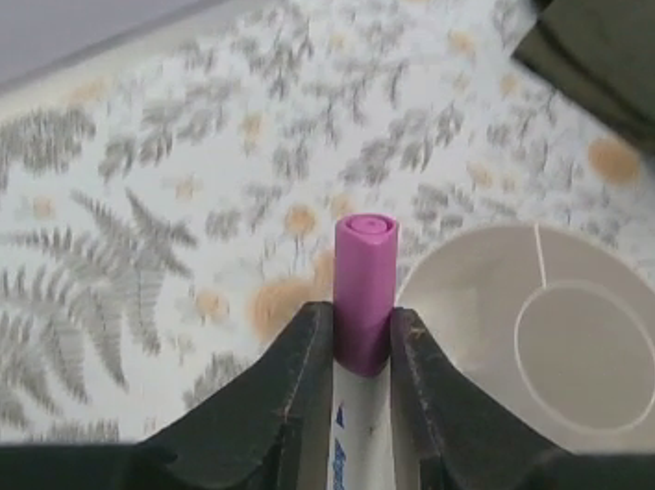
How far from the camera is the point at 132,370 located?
35.4cm

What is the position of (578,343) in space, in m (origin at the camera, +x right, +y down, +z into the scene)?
(0.102, 0.040, 0.290)

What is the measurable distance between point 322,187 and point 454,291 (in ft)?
0.401

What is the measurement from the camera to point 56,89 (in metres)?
0.425

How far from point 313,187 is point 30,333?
0.171 metres

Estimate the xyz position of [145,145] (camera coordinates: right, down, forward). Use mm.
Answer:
(-103, -57, 417)

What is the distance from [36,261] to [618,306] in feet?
0.908

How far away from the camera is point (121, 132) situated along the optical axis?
418 mm

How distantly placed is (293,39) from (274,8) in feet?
0.099

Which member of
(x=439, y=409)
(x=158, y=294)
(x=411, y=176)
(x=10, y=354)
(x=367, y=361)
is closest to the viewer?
(x=439, y=409)

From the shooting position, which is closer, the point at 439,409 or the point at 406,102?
the point at 439,409

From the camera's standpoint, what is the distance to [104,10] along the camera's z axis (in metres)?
0.448

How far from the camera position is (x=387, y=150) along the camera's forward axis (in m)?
0.454

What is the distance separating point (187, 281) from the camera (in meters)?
0.383

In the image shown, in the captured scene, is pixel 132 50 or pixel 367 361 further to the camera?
pixel 132 50

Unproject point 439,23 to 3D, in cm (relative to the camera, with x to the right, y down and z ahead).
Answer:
(8.2, -16.2, 52.3)

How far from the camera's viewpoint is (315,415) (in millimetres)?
99

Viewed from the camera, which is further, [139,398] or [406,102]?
[406,102]

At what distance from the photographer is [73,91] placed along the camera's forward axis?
425mm

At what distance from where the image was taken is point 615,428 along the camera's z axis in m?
0.263

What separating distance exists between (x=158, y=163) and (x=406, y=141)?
0.154 m

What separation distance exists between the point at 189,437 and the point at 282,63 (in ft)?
1.350

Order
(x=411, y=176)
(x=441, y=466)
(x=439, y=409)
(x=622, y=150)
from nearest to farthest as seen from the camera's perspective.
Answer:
1. (x=441, y=466)
2. (x=439, y=409)
3. (x=411, y=176)
4. (x=622, y=150)
